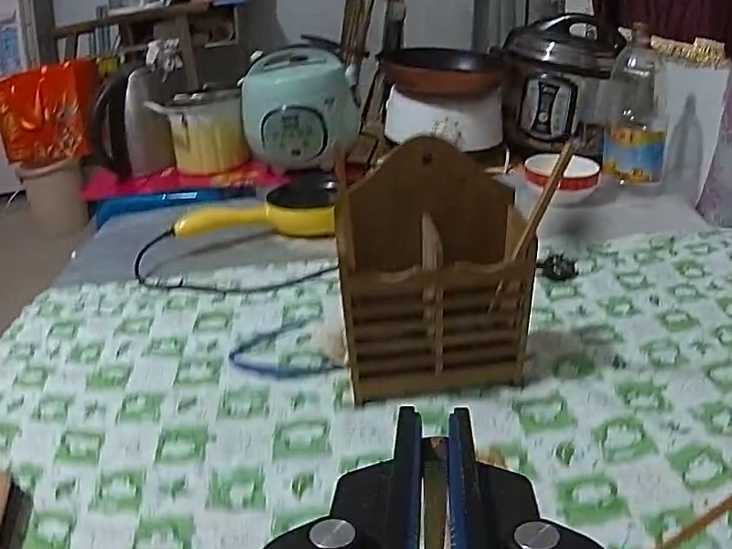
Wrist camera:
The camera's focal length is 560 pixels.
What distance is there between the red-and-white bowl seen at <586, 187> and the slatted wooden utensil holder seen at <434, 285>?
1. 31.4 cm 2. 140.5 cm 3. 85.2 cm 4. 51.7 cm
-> 4
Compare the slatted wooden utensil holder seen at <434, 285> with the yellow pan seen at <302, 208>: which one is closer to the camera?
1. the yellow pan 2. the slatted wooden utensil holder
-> 2
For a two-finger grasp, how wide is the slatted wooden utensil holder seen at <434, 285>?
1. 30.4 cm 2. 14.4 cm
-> 2
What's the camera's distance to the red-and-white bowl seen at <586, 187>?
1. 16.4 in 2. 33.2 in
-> 2
